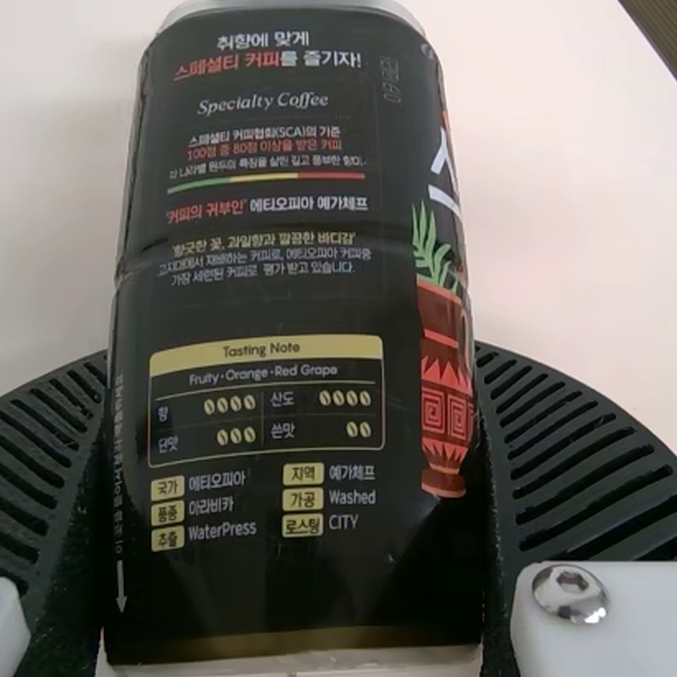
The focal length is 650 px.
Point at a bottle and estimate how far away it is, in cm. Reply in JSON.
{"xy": [295, 526], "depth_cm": 8.2}
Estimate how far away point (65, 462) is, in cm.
9.0
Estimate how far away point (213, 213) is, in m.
0.094
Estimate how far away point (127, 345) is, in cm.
9.4
